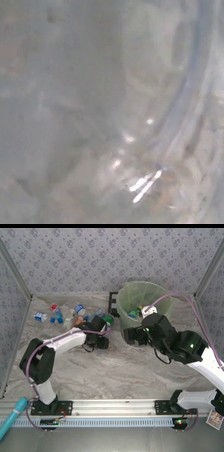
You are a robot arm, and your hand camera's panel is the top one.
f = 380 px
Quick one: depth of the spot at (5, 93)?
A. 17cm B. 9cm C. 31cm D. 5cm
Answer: B.
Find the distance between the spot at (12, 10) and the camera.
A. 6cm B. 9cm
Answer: B.
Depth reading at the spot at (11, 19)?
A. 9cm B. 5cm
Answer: A.
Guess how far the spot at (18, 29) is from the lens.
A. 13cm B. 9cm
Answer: B.
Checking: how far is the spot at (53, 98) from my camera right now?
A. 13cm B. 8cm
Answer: B.
